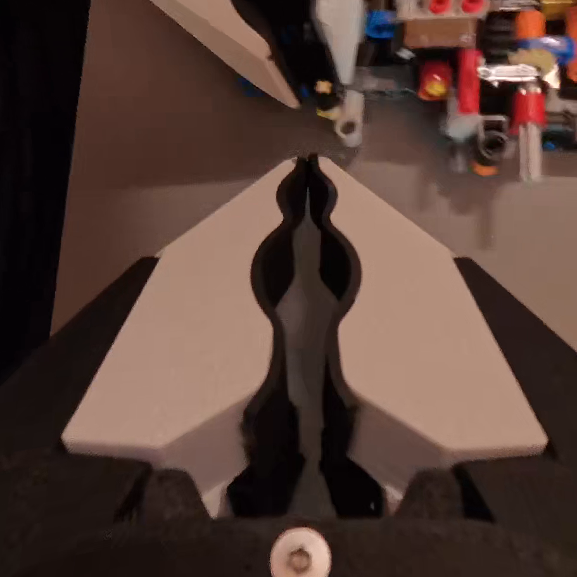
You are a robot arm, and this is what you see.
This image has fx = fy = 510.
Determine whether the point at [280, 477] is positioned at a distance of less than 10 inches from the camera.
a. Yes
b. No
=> a
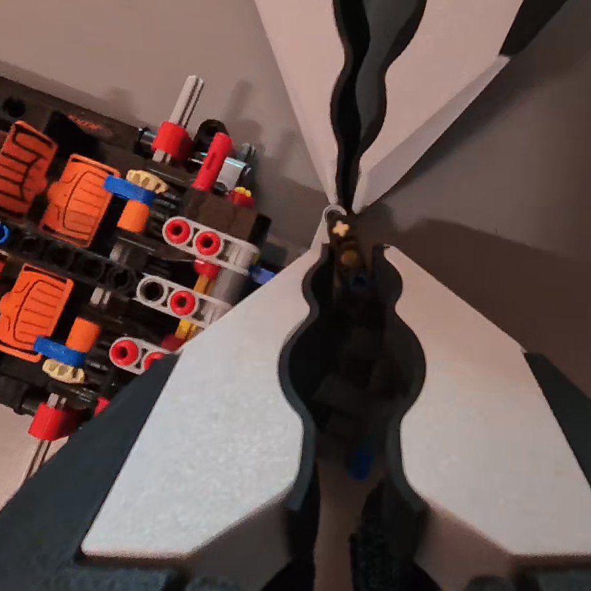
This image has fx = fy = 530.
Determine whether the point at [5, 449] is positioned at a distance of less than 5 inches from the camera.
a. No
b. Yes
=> a
